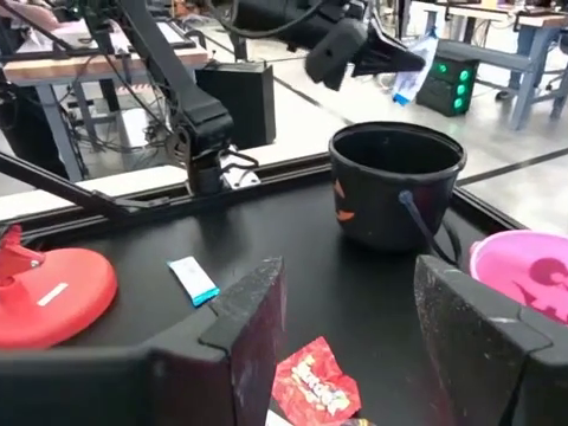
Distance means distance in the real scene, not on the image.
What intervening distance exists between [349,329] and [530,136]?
10.547ft

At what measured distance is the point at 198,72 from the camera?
94.24 inches

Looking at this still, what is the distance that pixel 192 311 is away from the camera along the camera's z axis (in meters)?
0.452

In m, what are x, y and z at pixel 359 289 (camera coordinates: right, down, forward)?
(0.093, 0.094, 0.467)

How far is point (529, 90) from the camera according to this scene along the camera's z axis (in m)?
2.955

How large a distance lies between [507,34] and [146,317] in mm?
4305

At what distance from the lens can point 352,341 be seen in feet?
1.321

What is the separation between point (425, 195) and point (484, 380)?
0.392 m

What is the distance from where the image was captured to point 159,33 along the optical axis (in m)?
0.582

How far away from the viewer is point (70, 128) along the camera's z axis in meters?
1.783

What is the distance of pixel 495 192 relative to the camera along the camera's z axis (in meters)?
2.233

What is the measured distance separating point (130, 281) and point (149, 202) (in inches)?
5.96

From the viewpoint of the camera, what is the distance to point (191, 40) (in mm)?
1817

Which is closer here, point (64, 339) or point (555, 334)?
point (555, 334)

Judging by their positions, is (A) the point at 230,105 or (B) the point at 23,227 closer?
(B) the point at 23,227

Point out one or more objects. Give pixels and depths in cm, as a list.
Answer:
- black bucket (397, 184): 42.6 cm

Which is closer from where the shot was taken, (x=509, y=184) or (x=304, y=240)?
(x=304, y=240)

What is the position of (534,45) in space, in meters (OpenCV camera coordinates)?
(1.948, -1.304, 2.823)
